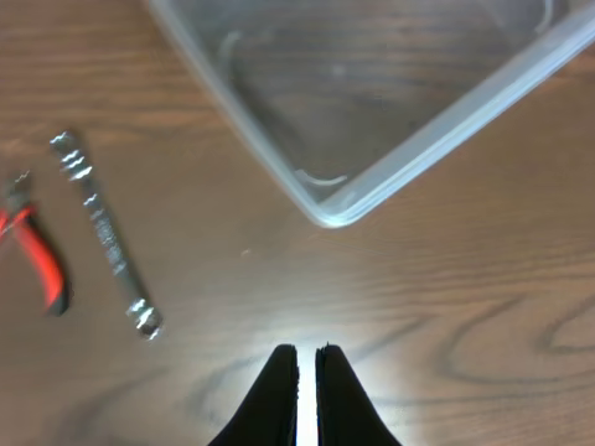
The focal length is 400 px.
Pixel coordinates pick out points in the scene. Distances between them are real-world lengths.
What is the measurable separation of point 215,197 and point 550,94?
0.304 m

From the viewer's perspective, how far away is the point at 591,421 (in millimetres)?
353

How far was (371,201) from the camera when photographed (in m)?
0.333

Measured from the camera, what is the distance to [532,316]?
13.65 inches

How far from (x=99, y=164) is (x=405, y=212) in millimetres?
247

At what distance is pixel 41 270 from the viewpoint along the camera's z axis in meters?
0.301

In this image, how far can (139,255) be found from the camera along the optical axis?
1.043 feet

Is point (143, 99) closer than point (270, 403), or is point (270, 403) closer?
point (270, 403)

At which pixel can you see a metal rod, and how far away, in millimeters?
(103,236), 316 millimeters

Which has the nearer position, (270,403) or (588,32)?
(270,403)

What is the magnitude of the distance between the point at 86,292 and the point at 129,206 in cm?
7.5

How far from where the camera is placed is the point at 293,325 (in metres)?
0.329

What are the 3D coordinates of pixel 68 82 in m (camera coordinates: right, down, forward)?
(-0.175, -0.108, 0.312)

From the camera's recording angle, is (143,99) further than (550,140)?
No

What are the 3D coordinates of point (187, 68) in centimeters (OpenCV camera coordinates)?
(-8.6, -12.1, 31.9)

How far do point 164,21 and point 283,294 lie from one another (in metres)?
0.235

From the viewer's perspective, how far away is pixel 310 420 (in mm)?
331

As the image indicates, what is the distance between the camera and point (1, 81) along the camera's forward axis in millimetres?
308
